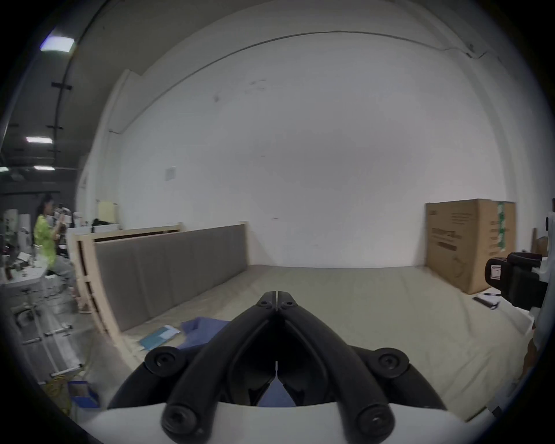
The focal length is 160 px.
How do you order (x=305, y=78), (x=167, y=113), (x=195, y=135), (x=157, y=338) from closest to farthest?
(x=157, y=338) → (x=305, y=78) → (x=195, y=135) → (x=167, y=113)

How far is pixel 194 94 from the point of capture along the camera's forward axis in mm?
1599

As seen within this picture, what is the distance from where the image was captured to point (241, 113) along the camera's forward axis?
1384 millimetres

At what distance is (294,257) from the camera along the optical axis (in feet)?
4.303

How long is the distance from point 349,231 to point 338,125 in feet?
2.824

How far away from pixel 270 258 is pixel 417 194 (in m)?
1.331

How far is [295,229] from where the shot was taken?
1.299 metres

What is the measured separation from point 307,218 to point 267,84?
1411mm

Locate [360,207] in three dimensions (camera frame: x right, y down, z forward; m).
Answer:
(0.623, -0.115, 1.131)

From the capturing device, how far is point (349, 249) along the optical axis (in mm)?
1173

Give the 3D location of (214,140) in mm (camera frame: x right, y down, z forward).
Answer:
(-665, -861, 1498)

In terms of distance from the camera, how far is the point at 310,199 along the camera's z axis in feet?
4.095

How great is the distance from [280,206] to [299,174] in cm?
29.8

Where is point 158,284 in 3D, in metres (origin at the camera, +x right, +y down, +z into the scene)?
(-0.523, 0.270, 0.564)

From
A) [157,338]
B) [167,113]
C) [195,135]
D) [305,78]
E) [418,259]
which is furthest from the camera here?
[167,113]

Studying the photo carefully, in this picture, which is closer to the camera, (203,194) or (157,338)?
(157,338)

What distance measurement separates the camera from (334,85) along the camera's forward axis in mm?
1095

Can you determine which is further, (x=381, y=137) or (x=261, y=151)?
(x=261, y=151)

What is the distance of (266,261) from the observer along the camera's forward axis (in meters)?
1.390

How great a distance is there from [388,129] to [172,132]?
2.481 m

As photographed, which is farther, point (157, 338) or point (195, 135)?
point (195, 135)

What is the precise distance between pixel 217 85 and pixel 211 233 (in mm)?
1891

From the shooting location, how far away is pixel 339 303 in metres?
0.674
